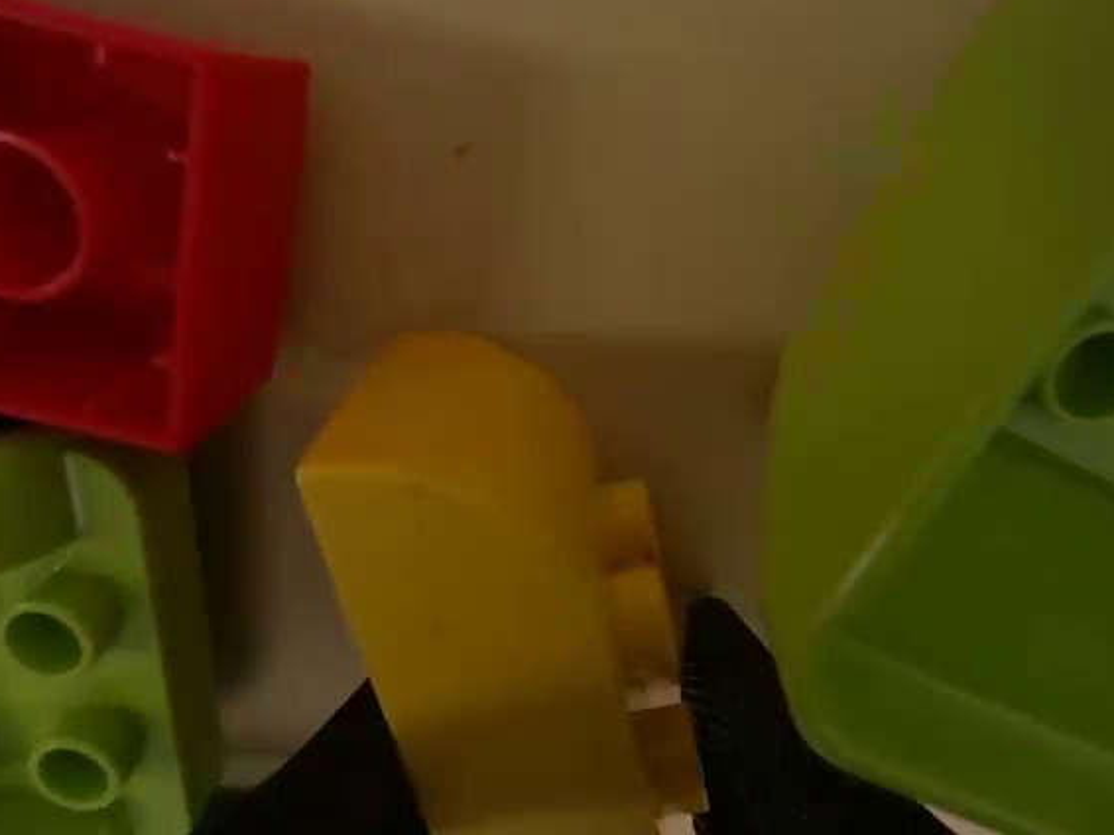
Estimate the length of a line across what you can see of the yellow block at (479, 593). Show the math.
True size ≈ 2.2 cm
Edge pixels: (348, 615), (602, 573)
Size in the image = √((602 - 348)² + (615 - 573)²) = 257 px
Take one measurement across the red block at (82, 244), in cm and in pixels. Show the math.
True size ≈ 3.2 cm
Edge pixels: (43, 421), (130, 29)
Size in the image = √((130 - 43)² + (421 - 29)²) = 402 px
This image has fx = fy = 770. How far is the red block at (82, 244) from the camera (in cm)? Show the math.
Distance from the camera = focal length · true size / size in the image = 770 · 3.2 / 402 = 6.1 cm
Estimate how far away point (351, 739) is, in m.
0.063
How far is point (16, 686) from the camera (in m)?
0.077
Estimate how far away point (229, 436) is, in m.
0.089
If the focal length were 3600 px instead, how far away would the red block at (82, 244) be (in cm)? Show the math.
Distance from the camera = focal length · true size / size in the image = 3600 · 3.2 / 402 = 28.7 cm
